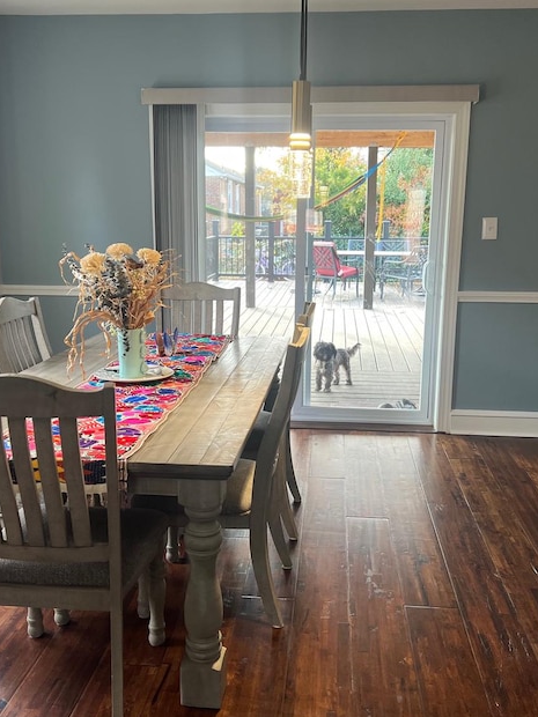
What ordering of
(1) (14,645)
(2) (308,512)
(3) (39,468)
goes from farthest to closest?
1. (2) (308,512)
2. (1) (14,645)
3. (3) (39,468)

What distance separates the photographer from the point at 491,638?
226 centimetres

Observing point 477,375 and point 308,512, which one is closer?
point 308,512

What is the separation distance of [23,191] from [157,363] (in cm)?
215

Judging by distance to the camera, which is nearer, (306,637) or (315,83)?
(306,637)

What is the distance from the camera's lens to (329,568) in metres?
2.68

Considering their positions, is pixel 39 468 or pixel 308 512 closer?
pixel 39 468

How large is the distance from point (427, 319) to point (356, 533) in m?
1.83

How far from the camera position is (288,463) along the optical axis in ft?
10.0

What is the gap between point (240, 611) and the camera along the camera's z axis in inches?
94.9

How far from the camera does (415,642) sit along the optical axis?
223cm

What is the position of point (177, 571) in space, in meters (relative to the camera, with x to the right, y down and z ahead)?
(-0.36, 0.84, 2.68)

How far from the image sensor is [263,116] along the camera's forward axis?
4132 mm

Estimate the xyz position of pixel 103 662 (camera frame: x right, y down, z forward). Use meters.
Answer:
(-0.52, 0.96, 2.14)

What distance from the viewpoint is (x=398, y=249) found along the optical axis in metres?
4.26

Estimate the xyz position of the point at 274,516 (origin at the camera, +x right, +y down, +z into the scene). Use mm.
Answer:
(22, 584, 2500)

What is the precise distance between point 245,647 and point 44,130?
3.36 meters

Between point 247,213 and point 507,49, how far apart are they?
180cm

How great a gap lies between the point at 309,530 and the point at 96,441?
56.2 inches

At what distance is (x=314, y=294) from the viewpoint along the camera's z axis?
436cm

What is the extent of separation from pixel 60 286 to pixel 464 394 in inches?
106

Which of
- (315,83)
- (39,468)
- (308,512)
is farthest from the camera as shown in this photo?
(315,83)

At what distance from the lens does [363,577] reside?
2.62 metres
